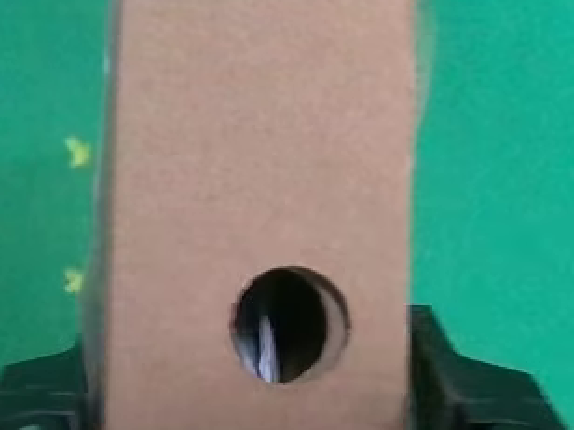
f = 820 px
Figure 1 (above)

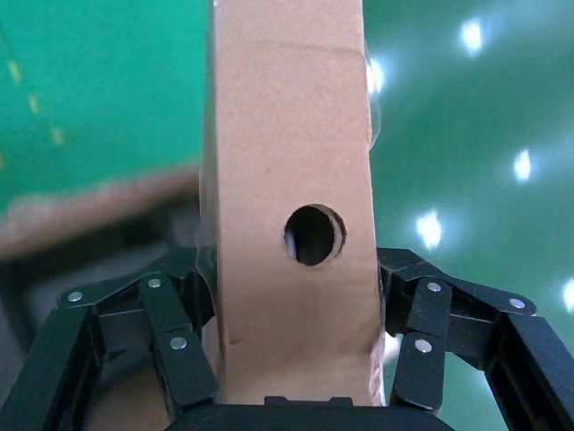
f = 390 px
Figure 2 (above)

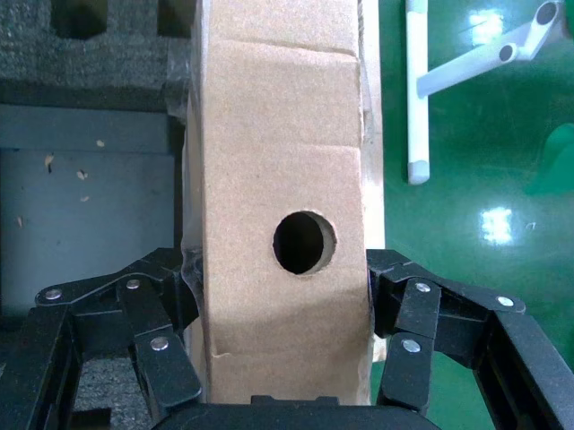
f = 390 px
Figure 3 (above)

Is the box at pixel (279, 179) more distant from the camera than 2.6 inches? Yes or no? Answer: Yes
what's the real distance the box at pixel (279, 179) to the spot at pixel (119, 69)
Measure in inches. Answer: Around 10 inches
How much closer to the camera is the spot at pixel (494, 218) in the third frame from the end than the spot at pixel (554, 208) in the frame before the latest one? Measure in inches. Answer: 13 inches
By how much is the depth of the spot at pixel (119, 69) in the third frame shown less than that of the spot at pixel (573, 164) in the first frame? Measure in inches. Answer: 6 inches
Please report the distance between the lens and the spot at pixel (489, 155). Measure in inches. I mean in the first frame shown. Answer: Around 17 inches
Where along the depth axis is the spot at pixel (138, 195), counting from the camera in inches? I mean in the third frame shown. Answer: Around 15 inches
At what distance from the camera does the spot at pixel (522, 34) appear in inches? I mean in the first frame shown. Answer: Around 17 inches
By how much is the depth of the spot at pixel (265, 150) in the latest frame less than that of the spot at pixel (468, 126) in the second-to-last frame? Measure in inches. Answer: 24 inches
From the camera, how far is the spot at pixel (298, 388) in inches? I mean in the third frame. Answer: Around 5 inches
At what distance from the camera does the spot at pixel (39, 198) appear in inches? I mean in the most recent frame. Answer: Around 14 inches
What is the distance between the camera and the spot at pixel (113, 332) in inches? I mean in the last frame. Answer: Around 4 inches
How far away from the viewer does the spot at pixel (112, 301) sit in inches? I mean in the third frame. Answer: Around 4 inches
